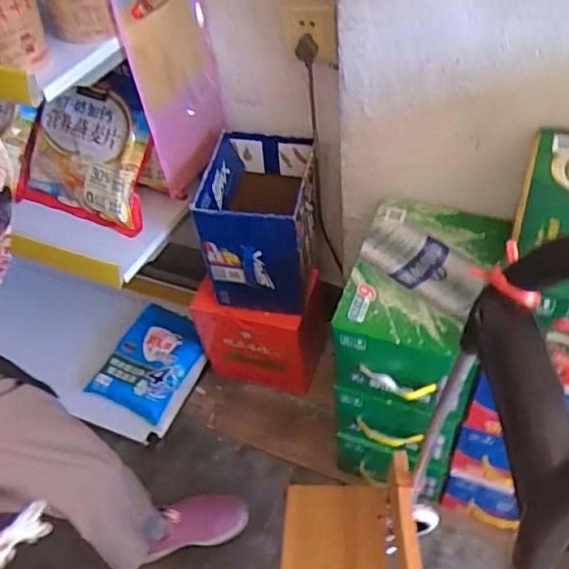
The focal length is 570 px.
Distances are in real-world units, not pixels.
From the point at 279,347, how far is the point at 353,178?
392mm

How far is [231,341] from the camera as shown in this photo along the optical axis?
4.084 ft

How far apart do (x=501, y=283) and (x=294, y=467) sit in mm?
931

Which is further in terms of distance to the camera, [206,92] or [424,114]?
[206,92]

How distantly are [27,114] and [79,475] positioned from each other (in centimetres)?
74.0

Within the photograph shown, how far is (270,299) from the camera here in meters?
1.101

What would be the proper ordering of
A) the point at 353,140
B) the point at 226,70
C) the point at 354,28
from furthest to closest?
the point at 226,70 > the point at 353,140 > the point at 354,28

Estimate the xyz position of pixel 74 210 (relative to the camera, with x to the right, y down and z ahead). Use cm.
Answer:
(-40.6, -14.2, 111.3)

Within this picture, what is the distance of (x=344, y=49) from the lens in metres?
0.833

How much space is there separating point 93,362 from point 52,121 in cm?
55.7

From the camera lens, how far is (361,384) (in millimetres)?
916

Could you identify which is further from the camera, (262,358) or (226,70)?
(262,358)

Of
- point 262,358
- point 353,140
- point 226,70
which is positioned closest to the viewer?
point 353,140

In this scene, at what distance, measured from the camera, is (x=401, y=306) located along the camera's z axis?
2.728ft

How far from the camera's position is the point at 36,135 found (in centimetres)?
111.4

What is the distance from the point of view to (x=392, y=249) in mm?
901

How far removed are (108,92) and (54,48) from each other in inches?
8.00

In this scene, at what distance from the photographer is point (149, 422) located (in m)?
1.241

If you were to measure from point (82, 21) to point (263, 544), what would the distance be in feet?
3.301

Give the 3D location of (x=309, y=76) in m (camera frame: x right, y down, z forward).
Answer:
(0.042, -0.349, 0.954)

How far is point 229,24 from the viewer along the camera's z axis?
3.223 ft

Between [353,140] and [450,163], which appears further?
[353,140]

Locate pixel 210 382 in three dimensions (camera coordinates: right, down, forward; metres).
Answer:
(-0.178, 0.238, 1.388)
